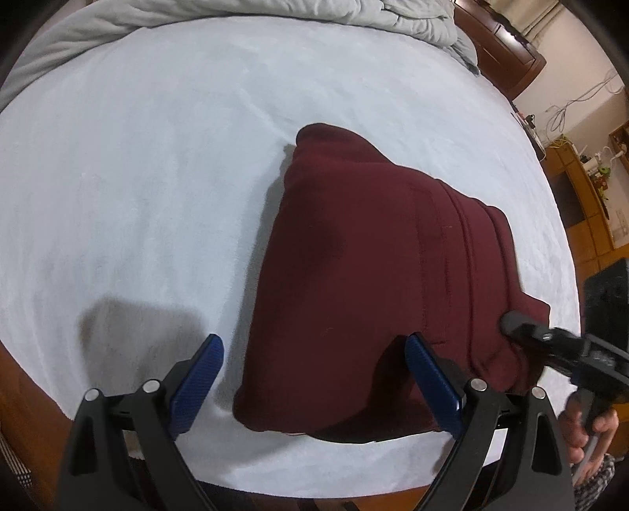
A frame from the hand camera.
Input: Depth of pixel (x=420, y=359) from the viewer (m)?
Output: 0.092 meters
Input: Camera-to-pixel (x=422, y=309) range (m)?
Output: 0.125 meters
Input: depth from camera for pixel (x=151, y=376)
Give it in m.
Output: 0.117 meters
Input: Tell me how far into the scene pixel (x=344, y=248) sits, measured from the camera. Give it in m.
Output: 0.123 meters
Input: Am I right that pixel (x=199, y=430) is closer to the camera than pixel (x=171, y=153), or not? Write 1 for yes and 0 for no.
Output: 1
Input: What is the distance between pixel (x=171, y=153) and pixel (x=199, y=430), measured point to point (m)?
Output: 0.209 meters
Input: I'd like the distance from the camera to pixel (x=270, y=389). Give it in m.
Output: 0.102 meters
